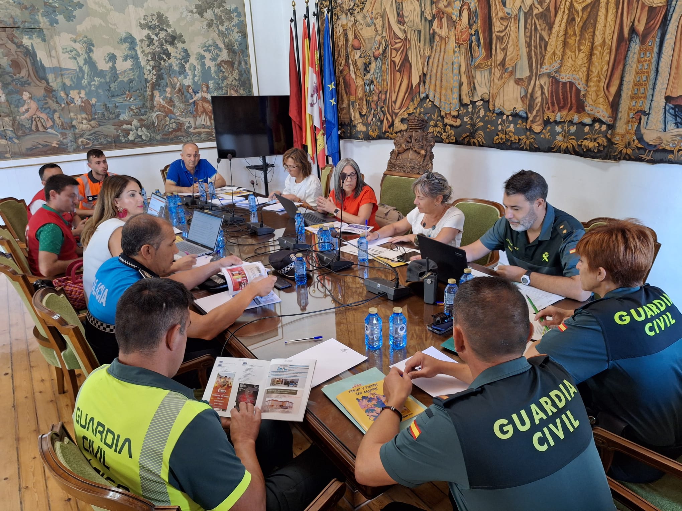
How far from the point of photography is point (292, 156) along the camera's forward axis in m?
4.05

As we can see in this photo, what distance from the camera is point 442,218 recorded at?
8.89ft

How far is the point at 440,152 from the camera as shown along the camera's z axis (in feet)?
13.1

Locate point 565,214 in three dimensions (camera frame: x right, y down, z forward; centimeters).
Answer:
(114, -21, 213)

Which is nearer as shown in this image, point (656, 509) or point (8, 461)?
point (656, 509)

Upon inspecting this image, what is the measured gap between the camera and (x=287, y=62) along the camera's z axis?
19.8 feet

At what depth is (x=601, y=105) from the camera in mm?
2686

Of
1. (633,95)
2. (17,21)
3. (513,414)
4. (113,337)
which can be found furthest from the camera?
(17,21)

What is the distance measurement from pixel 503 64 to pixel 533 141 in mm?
638

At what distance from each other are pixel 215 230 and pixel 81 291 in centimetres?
87

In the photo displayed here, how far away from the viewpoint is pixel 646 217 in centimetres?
267

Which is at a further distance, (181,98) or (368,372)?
(181,98)

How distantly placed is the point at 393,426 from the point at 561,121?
2719 millimetres

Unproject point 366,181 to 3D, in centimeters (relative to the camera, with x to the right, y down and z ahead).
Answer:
(32, -91, 512)

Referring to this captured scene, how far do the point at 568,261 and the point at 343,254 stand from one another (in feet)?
3.84

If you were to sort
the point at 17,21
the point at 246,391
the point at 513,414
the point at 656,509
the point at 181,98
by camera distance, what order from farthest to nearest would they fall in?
1. the point at 181,98
2. the point at 17,21
3. the point at 246,391
4. the point at 656,509
5. the point at 513,414

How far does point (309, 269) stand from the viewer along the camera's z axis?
228 cm

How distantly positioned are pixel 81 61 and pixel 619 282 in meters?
5.80

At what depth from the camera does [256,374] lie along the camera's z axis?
4.47 feet

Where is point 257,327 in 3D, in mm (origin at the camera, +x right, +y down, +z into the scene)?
(-333, 287, 1682)

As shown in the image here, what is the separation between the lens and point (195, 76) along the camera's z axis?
557cm

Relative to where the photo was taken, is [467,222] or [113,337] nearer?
[113,337]

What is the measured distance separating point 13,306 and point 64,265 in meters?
1.59
